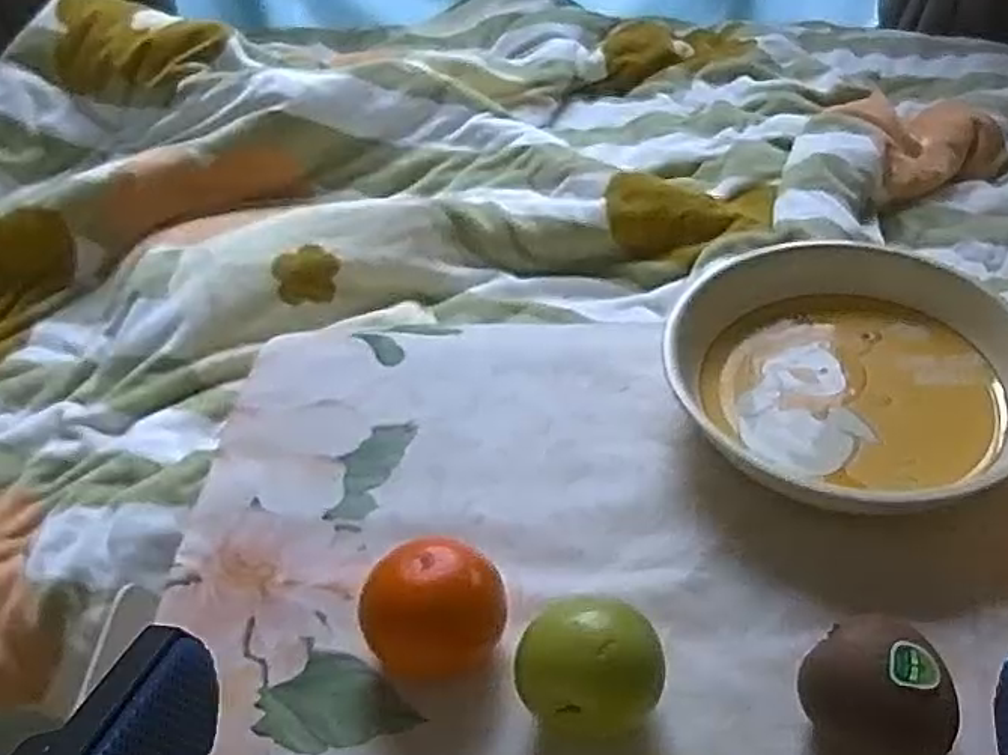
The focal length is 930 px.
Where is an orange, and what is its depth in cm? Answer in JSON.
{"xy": [431, 608], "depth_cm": 33.2}
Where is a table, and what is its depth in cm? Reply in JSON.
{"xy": [558, 417], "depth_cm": 46.6}
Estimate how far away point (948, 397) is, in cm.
46.1
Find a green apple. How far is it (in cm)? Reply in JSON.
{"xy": [589, 665], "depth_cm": 30.5}
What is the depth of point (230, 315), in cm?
80.7
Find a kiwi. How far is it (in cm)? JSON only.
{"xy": [879, 691], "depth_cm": 30.1}
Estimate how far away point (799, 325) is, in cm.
51.0
